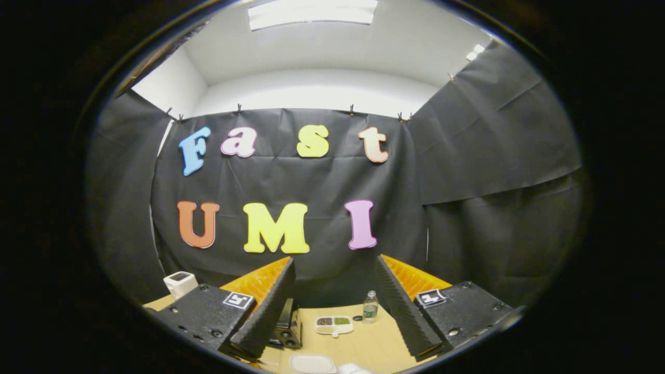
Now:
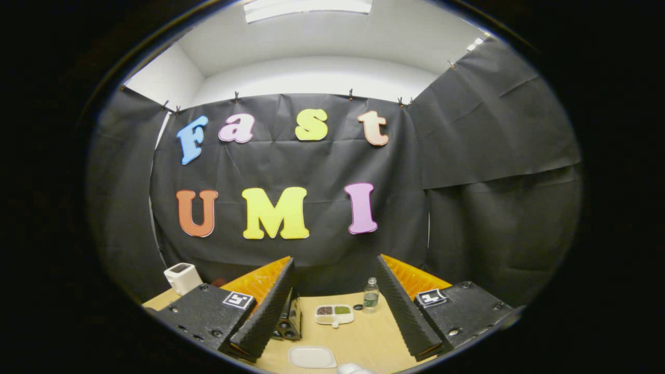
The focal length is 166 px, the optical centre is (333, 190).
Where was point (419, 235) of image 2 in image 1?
[418, 249]
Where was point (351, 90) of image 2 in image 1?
[352, 106]
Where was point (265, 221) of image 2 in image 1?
[266, 235]
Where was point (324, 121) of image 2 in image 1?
[325, 138]
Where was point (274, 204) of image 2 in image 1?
[275, 220]
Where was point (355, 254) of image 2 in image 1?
[354, 268]
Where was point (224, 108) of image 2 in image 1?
[227, 120]
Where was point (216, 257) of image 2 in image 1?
[216, 268]
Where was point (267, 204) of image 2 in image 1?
[268, 219]
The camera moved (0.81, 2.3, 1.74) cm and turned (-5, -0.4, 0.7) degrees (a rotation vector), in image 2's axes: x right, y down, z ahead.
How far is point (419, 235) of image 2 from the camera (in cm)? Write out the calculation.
In image 1: (418, 249)
Lens distortion: too large to triangulate
Depth by eye: about 91.1 cm
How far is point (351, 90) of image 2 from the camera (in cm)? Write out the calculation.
In image 1: (352, 106)
Lens distortion: too large to triangulate
Depth by eye: about 101.7 cm
